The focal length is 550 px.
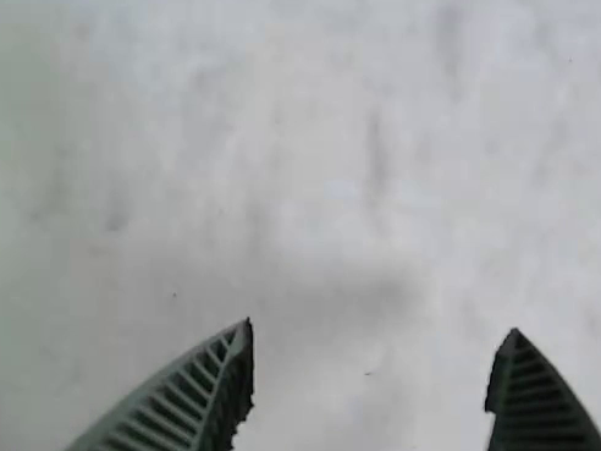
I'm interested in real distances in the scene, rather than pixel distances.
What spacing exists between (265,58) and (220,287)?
2.34 inches

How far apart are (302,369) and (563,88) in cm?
9.2

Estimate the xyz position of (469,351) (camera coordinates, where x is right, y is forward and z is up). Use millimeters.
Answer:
(41, 138, -31)

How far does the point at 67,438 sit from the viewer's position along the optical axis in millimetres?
146

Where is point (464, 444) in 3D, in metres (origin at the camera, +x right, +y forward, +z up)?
(0.040, 0.139, -0.054)

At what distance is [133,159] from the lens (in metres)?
0.143

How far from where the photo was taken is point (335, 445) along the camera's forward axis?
141mm

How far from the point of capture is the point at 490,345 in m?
0.138

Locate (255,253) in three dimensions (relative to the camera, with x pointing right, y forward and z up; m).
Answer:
(-0.011, 0.141, -0.007)

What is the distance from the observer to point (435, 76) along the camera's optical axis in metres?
0.137

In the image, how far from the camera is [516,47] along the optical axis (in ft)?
0.446

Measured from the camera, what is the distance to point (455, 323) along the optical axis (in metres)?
0.138

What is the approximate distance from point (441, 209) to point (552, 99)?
3.6 centimetres

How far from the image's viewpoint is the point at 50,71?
0.146 metres

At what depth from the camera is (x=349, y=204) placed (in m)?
0.139

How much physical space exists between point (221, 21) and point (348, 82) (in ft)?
0.119

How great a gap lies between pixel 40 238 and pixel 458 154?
110mm

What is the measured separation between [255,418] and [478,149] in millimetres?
87
